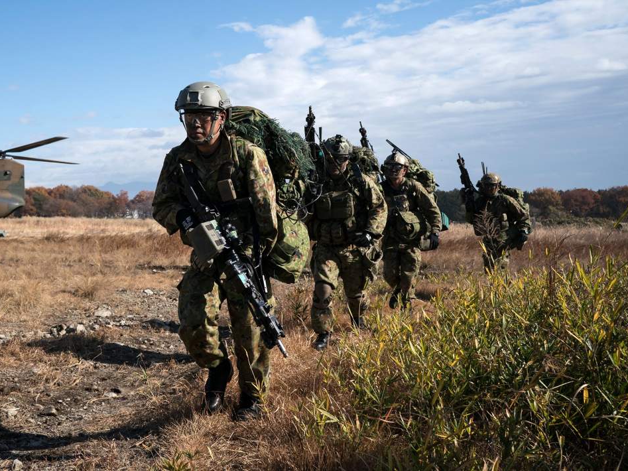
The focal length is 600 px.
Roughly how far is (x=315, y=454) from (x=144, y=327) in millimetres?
5027

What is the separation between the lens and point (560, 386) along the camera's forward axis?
262cm

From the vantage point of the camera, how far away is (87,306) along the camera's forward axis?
846 cm

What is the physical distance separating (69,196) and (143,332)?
64932 mm

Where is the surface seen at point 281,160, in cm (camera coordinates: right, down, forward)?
(-25, -59, 468)

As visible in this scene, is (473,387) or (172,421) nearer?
(473,387)

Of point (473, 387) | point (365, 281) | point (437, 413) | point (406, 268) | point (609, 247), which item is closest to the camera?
point (437, 413)

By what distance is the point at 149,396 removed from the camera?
488 centimetres

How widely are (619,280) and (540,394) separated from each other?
101cm

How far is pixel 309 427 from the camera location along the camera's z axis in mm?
3107

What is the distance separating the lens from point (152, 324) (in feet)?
24.9

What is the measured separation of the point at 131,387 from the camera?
17.4 ft

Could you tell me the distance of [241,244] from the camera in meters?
4.06

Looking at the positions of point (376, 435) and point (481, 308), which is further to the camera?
point (481, 308)

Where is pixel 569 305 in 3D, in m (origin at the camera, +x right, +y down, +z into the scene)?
(1.44, 0.39, 3.41)

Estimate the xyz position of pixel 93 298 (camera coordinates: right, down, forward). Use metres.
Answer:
(-3.29, 0.93, 8.95)

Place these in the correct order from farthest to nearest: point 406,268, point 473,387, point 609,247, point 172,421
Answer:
1. point 609,247
2. point 406,268
3. point 172,421
4. point 473,387

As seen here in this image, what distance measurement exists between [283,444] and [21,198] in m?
15.3

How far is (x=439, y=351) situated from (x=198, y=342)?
63.0 inches

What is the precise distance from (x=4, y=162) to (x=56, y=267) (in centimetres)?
520

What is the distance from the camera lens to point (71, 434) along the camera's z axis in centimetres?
416

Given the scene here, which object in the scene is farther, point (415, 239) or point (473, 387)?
point (415, 239)

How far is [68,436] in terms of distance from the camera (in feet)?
13.5
